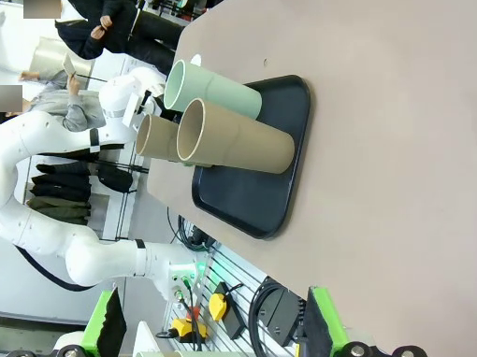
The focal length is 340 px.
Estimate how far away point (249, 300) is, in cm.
77.9
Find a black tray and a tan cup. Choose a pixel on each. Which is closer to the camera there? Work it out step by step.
Black tray: pixel (251, 200), depth ≈ 57.9 cm
Tan cup: pixel (215, 135), depth ≈ 42.2 cm
Comparison: 42.2 < 57.9
Answer: tan cup
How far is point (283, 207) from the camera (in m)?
0.479
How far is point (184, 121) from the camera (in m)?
0.484
